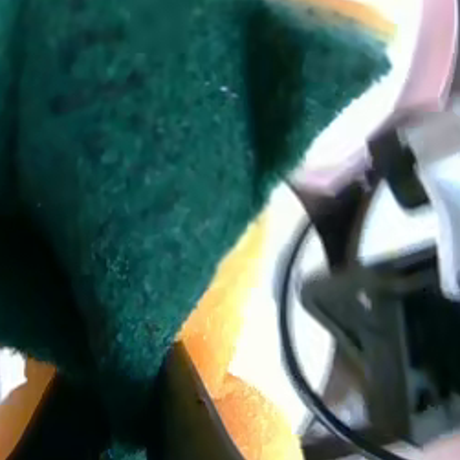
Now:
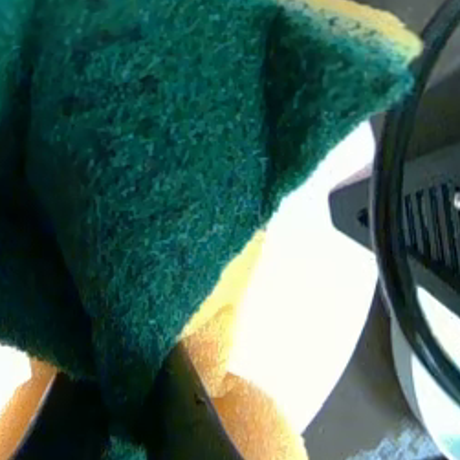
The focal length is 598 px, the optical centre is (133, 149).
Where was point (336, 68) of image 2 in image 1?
moved
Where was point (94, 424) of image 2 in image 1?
on the gripper
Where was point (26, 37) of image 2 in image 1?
moved
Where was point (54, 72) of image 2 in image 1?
moved
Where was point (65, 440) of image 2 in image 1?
on the gripper
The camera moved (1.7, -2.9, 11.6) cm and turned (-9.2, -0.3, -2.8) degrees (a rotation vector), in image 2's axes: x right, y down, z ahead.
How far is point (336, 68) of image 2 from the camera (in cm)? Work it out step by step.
Match in image 1: it moved, so can't triangulate
Estimated depth ≈ 7.3 cm
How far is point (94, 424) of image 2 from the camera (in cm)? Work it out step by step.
Match in image 1: it moves with the camera, so can't triangulate
Estimated depth ≈ 6.7 cm
